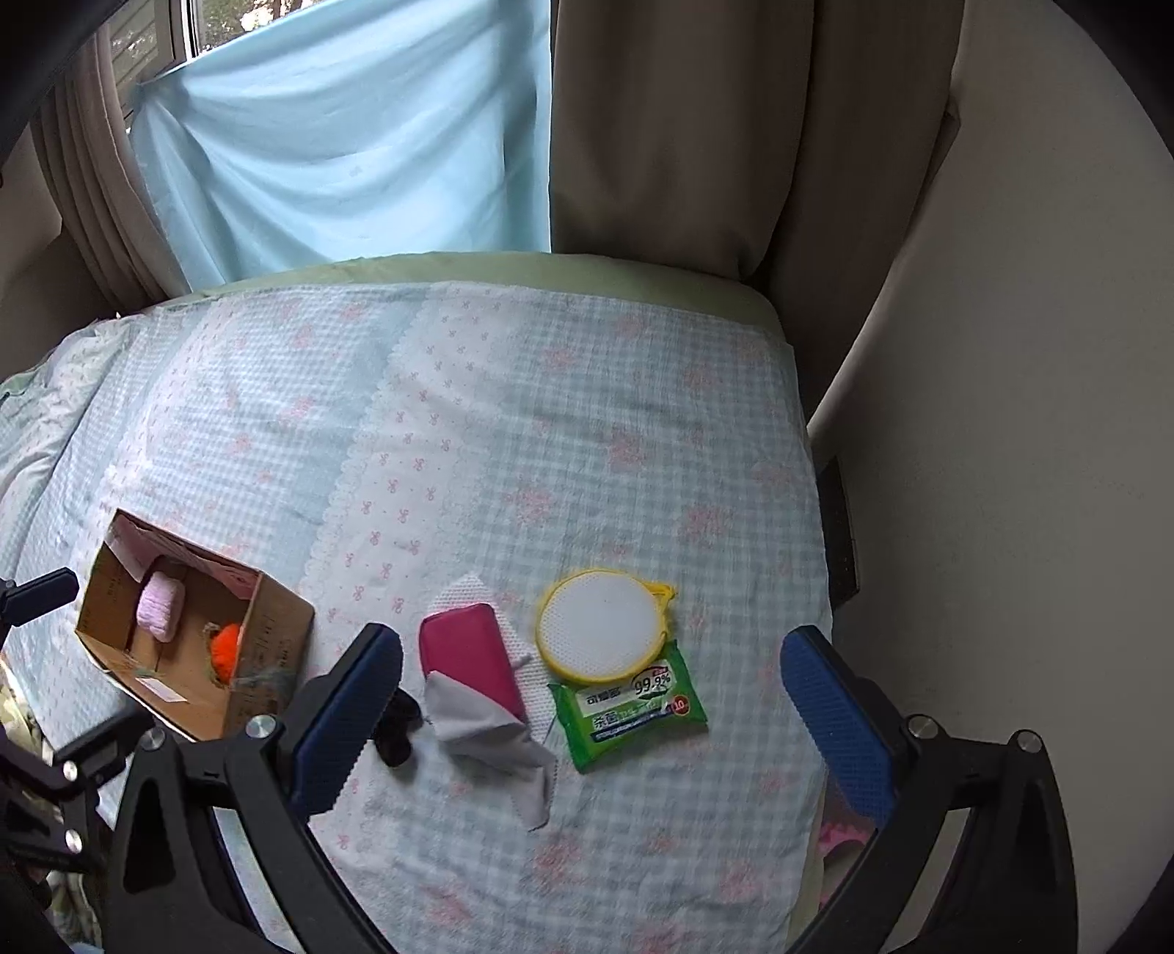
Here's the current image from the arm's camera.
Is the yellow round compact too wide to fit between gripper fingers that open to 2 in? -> yes
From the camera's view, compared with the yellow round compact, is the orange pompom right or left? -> left
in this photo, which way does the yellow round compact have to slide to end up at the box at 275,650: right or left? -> left
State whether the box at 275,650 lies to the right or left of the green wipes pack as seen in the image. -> left
